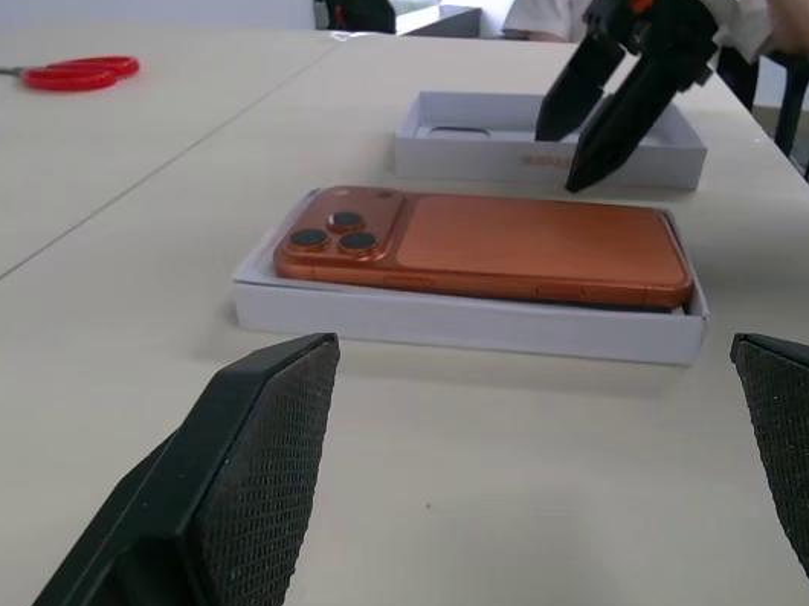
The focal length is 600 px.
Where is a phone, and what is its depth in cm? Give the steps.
Location: (580, 252)
Edges: (287, 232), (684, 260)
Size in pixels = √((684 - 287)² + (260 - 232)²) = 398 px
Real size ≈ 15.8 cm
Depth = focal length · real size / size in pixels = 600 · 15.8 / 398 = 23.8 cm
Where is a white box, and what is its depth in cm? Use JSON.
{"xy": [448, 125], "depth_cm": 43.3}
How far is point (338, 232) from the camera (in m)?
0.242
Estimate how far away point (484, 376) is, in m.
0.215
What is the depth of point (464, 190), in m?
0.349
